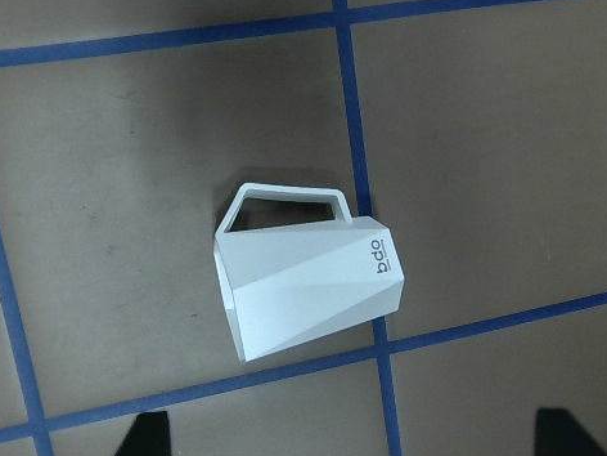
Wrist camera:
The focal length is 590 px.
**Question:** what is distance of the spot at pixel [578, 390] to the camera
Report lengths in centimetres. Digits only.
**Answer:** 48.8

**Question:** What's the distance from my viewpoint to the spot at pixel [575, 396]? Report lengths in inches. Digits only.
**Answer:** 19.3

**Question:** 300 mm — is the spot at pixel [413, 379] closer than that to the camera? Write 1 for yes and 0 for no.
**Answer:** 0

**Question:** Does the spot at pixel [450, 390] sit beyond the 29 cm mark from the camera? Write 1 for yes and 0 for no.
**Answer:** 1

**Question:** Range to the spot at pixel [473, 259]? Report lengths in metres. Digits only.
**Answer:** 0.445

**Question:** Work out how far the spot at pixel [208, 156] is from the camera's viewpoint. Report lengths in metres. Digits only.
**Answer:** 0.390

